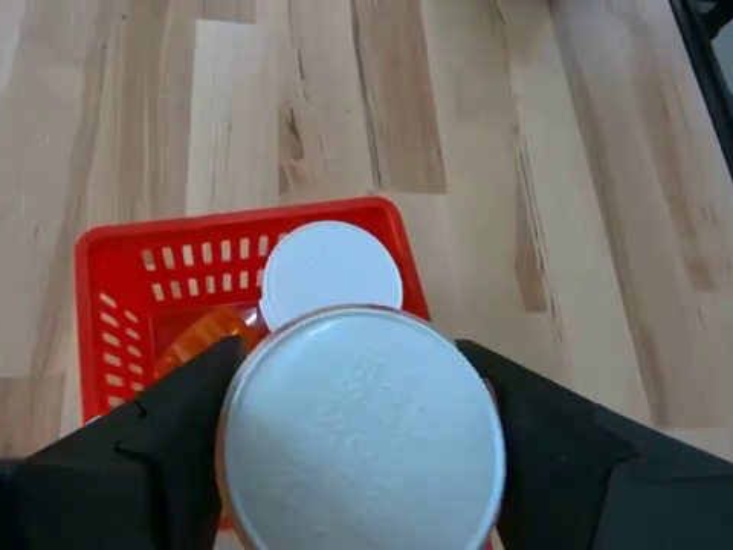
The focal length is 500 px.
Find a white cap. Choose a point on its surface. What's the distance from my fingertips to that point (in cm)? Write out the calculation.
Where the fingertips would meet: pixel (354, 365), depth ≈ 11.0 cm
White cap: pixel (364, 452), depth ≈ 7.3 cm
Ahead = object depth − fingertip depth = 7.3 − 11.0 = -3.7 cm
Right of the fingertips ≈ -0.2 cm
Down from the fingertips ≈ 0.7 cm
Distance = √(ahead² + right² + down²) = √((-3.7)² + (-0.2)² + 0.7²) = 3.8 cm
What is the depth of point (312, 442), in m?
0.073
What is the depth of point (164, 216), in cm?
23.0
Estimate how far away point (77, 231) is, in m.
0.221
